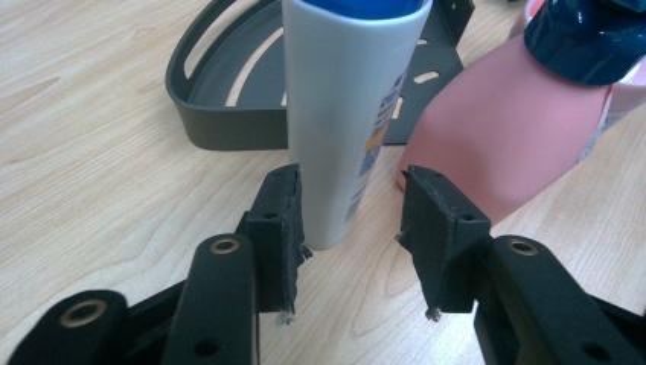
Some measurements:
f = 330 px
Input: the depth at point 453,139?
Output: 5.9 inches.
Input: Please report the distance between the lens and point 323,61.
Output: 3.1 inches.
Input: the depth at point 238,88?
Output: 9.8 inches.
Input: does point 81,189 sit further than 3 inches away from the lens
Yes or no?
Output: Yes.
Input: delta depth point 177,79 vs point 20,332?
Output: 1.9 inches.
